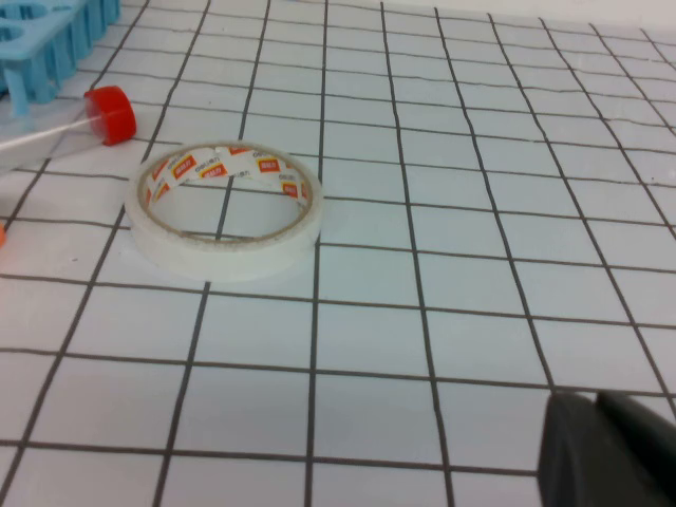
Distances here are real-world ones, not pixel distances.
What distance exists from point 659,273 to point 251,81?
28.0 centimetres

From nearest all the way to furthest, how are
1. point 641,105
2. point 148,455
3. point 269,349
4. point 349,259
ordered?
point 148,455 < point 269,349 < point 349,259 < point 641,105

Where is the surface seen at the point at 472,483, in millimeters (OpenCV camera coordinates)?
(50, 78, 226)

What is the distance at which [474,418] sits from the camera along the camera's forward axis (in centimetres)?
24.6

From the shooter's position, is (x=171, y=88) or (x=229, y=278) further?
(x=171, y=88)

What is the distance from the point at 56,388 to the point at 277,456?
85 mm

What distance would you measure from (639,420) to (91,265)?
244mm

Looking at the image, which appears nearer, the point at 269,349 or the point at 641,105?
the point at 269,349

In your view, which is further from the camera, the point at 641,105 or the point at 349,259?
the point at 641,105

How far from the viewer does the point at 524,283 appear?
1.017 feet

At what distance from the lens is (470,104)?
0.452m

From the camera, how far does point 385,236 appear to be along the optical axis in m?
0.326

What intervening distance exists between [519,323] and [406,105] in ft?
0.676

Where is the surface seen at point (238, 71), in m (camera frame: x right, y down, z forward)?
(-0.064, -0.133, 0.449)

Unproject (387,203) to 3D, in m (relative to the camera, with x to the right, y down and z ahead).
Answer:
(0.031, -0.032, 0.349)

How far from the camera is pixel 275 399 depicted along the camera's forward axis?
9.49 inches

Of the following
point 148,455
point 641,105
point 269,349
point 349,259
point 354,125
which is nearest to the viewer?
point 148,455

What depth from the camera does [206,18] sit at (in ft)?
1.681

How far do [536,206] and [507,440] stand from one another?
0.538 ft

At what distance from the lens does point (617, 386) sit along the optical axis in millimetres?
268

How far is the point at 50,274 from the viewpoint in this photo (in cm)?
28.0

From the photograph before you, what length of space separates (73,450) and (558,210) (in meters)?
0.276

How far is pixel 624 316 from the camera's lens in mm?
301
